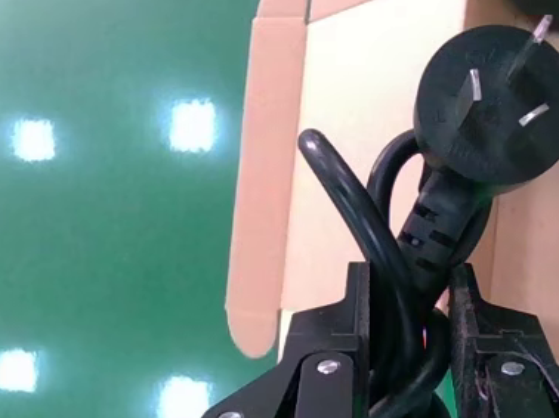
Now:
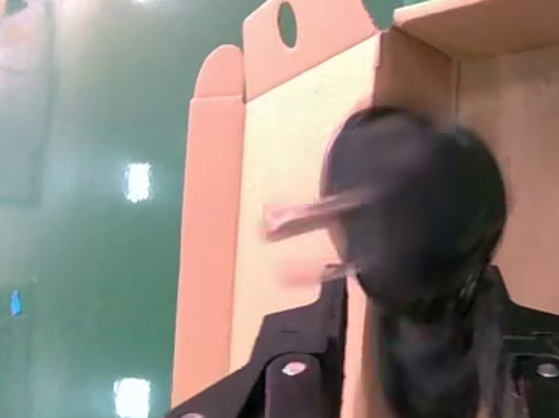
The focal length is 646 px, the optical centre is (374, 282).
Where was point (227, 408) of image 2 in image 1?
on the gripper
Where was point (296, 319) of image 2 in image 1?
on the gripper
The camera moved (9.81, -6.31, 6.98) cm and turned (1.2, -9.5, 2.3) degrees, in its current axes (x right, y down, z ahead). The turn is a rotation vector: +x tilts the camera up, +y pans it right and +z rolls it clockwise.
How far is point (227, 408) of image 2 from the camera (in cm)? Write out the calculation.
In image 1: it moves with the camera, so can't triangulate
Depth by eye ≈ 11.4 cm
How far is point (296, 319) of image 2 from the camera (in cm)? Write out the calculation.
In image 1: it moves with the camera, so can't triangulate
Depth by eye ≈ 14.1 cm
